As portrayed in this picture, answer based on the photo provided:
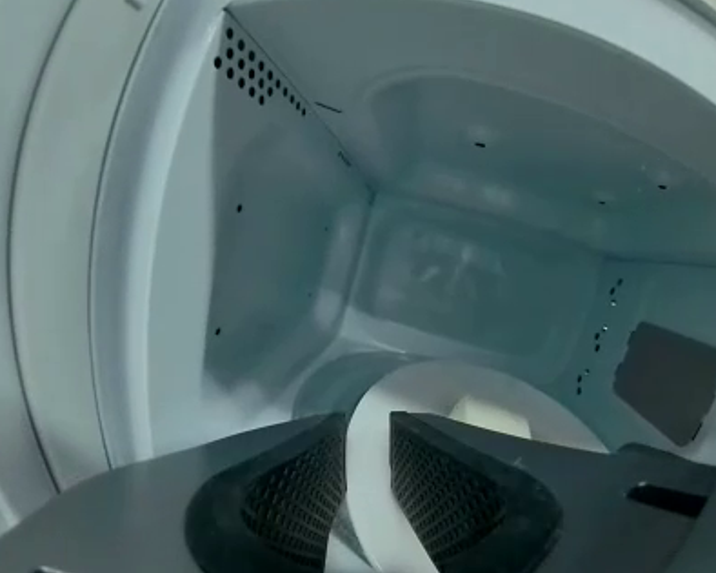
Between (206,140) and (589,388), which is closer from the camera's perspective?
(206,140)

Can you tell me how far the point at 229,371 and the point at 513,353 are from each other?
30.3 cm

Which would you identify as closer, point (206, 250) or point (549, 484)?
point (549, 484)

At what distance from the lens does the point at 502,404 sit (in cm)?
14.2

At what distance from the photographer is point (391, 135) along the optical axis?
0.150m

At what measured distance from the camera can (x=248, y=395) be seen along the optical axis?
15.6cm

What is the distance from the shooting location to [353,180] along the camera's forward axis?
22.7 centimetres

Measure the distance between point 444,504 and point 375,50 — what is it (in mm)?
136

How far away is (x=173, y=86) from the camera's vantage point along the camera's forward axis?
5.5cm

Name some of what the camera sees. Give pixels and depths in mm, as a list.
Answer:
- white plate (415,395): 136 mm

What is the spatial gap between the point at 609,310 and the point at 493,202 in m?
0.176

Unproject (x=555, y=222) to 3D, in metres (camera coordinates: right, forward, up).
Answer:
(0.193, 0.229, 0.062)

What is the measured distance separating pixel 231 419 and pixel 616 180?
0.268m

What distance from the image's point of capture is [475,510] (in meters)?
0.055

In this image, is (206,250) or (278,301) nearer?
(206,250)

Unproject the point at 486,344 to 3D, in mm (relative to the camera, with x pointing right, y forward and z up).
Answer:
(153, 306, -70)

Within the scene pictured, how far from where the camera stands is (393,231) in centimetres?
31.0

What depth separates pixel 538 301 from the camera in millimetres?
282
